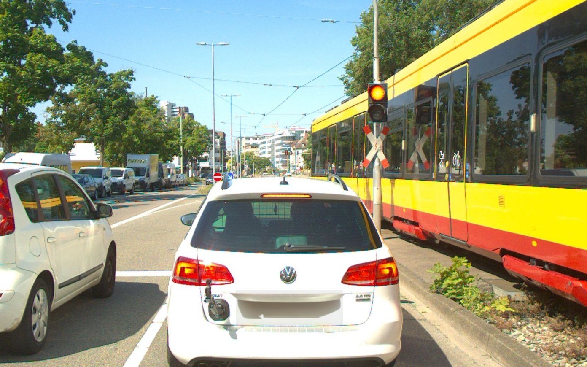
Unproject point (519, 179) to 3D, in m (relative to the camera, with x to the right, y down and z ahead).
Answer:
(2.53, -0.05, 7.70)

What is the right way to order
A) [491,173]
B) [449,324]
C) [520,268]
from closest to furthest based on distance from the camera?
[449,324] < [520,268] < [491,173]

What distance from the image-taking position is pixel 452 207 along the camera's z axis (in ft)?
33.2

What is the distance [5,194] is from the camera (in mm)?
5374

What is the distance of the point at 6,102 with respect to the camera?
32577 mm

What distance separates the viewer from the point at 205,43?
159 ft

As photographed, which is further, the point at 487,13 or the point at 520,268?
the point at 487,13

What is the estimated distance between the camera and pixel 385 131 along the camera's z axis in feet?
44.8

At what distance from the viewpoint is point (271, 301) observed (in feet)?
14.7

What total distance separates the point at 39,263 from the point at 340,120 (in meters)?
15.7

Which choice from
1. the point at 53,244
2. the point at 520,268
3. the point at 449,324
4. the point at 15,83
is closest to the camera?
the point at 53,244

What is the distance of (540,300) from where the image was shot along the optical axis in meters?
7.64

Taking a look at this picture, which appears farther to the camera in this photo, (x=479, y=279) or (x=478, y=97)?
(x=478, y=97)

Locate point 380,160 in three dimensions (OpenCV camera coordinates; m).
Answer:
(1.72, -0.45, 13.62)

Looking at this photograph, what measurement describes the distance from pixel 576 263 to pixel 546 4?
2.54 meters

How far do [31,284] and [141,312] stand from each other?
6.72 ft

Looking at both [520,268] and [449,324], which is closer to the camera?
[449,324]

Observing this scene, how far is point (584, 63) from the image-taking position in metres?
6.31

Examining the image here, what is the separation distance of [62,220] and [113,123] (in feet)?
164

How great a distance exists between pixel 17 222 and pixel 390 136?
9670mm

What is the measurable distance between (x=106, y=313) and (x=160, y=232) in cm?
961

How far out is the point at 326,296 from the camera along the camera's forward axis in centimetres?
450

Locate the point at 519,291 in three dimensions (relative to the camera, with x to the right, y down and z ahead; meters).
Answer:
(2.54, 1.15, 7.76)
